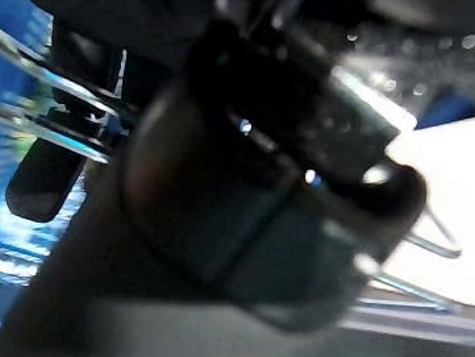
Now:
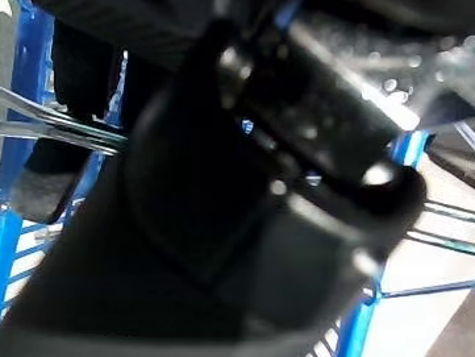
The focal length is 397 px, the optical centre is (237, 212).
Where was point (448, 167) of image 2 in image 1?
out of view
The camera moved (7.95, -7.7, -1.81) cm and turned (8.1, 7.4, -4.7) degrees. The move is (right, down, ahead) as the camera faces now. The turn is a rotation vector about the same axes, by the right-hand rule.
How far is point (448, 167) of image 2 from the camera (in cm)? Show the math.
Match in image 1: out of view, so can't triangulate
Depth by eye: about 74.9 cm
